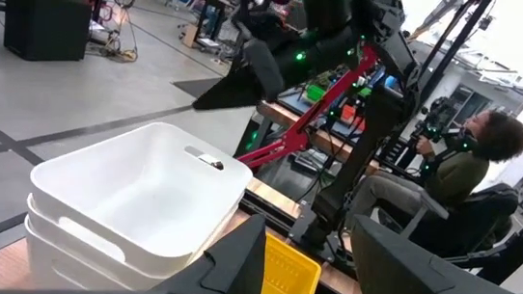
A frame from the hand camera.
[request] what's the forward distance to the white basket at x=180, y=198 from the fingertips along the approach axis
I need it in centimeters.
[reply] ~32 centimeters.
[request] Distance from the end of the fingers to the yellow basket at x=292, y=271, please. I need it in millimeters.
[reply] ~308 millimeters.
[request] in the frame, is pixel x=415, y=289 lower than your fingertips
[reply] Yes.
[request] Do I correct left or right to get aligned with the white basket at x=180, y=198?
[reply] Left.
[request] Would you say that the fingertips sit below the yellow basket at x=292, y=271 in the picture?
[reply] No.
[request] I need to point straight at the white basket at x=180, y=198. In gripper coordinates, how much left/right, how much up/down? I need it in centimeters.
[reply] Left: 16 centimeters, then down: 13 centimeters.
